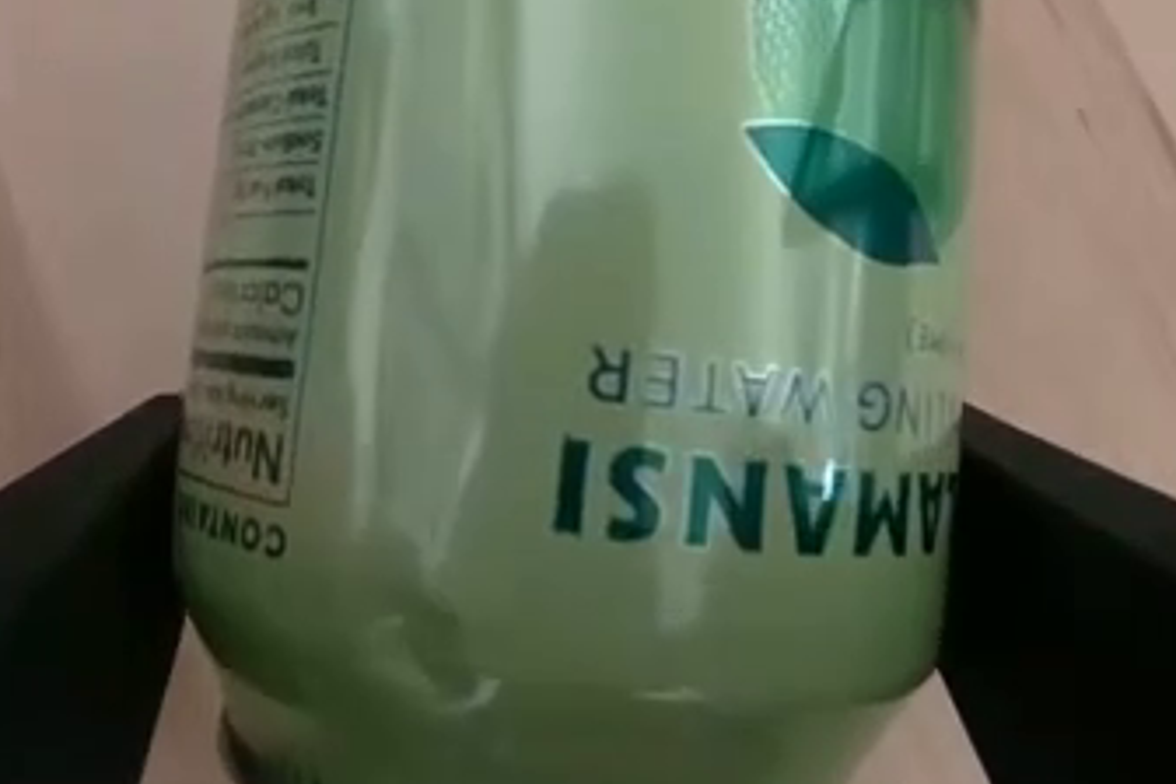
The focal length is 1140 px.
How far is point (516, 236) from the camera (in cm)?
7.8
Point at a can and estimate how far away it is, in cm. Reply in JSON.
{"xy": [579, 372], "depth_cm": 7.6}
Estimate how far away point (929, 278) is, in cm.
8.5
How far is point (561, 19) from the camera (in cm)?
8.0
